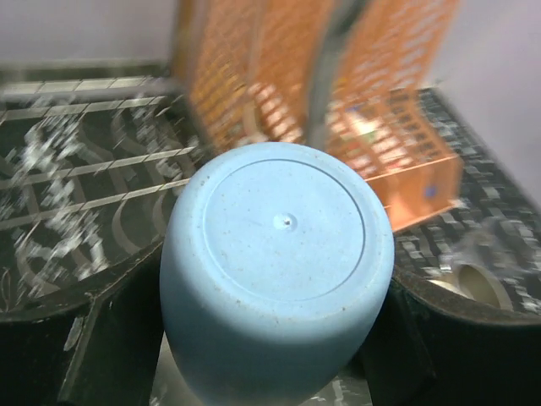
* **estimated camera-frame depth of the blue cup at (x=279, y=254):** 0.080 m
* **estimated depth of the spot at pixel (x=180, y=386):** 0.295 m
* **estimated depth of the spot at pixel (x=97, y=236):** 0.340 m
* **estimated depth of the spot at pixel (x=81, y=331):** 0.072 m
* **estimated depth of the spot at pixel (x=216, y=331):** 0.075 m
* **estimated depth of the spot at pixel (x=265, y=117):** 0.479 m
